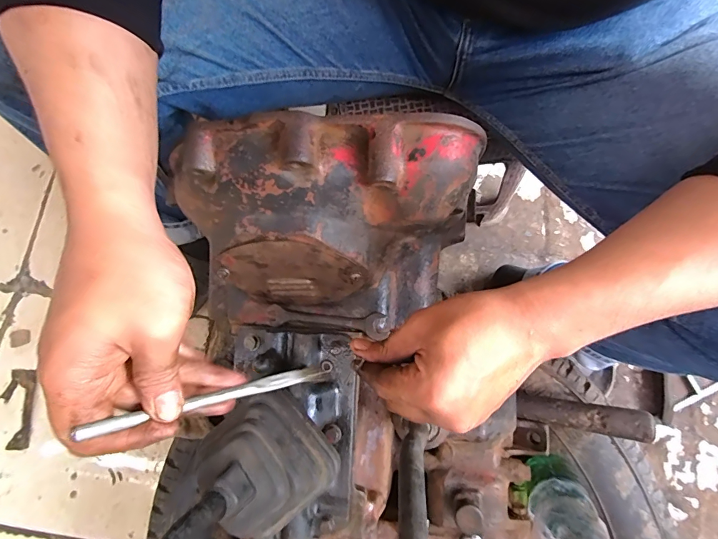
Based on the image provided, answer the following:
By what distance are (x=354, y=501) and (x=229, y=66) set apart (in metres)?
0.427

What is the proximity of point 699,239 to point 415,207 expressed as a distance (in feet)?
0.618

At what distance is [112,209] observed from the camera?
0.208m

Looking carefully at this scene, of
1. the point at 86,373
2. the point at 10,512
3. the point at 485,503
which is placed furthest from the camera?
the point at 10,512

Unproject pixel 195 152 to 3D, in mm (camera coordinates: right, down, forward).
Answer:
(-144, -103, 345)

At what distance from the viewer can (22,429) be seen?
685 millimetres

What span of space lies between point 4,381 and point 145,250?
75.6cm

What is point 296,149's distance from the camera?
314mm

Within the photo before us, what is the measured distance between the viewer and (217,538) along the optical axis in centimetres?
49.3

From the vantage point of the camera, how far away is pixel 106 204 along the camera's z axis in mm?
206

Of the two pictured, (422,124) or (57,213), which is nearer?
(422,124)

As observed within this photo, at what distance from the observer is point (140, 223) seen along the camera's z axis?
21.5 centimetres

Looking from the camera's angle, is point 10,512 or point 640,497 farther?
point 10,512

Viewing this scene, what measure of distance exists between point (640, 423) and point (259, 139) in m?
0.517

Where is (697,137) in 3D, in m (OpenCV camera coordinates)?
(0.258, -0.101, 0.299)

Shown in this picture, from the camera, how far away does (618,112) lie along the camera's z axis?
0.331 m

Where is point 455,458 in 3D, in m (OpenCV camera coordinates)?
(0.107, 0.210, 0.437)

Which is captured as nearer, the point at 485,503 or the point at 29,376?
the point at 485,503

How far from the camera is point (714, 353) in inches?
12.63

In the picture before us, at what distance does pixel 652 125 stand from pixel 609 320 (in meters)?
0.185

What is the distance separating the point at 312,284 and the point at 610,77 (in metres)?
0.321

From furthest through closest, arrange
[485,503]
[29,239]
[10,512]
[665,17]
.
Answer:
[29,239]
[10,512]
[485,503]
[665,17]

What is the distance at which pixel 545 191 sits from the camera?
77.8 cm
